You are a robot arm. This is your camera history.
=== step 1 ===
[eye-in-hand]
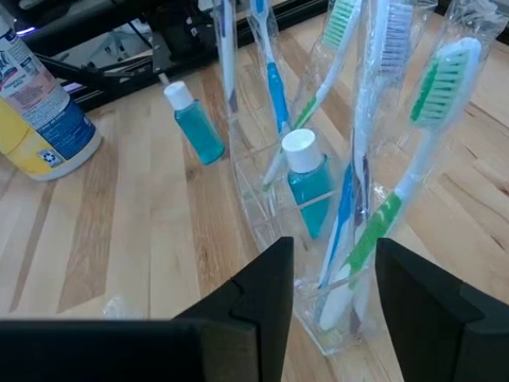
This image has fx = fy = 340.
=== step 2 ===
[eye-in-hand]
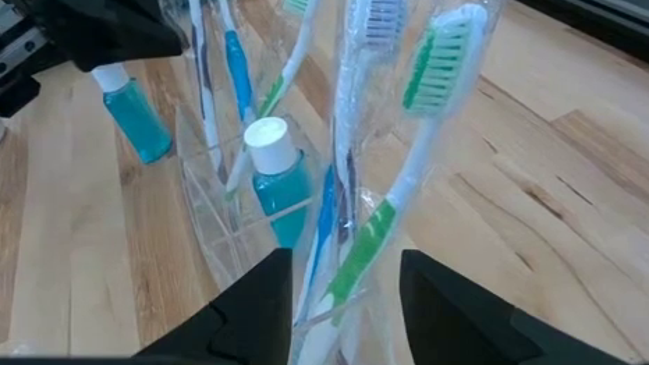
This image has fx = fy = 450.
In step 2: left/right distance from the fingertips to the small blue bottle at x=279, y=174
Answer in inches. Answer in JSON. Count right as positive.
{"right_in": -0.9}
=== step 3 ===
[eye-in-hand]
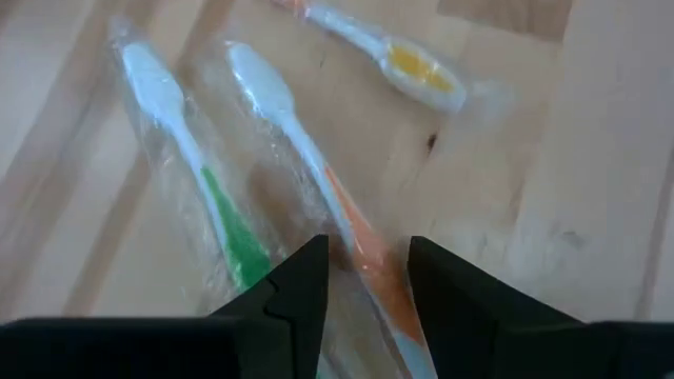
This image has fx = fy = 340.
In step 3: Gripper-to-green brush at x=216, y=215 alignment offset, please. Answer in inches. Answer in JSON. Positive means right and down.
{"right_in": -2.0, "down_in": -0.3}
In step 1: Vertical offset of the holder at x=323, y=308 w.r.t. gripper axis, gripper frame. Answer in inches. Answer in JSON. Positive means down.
{"down_in": 3.5}
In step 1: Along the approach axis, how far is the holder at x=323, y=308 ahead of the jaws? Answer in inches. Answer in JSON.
{"value_in": 3.3}
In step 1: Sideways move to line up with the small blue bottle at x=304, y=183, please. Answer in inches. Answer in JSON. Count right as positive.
{"right_in": -0.3}
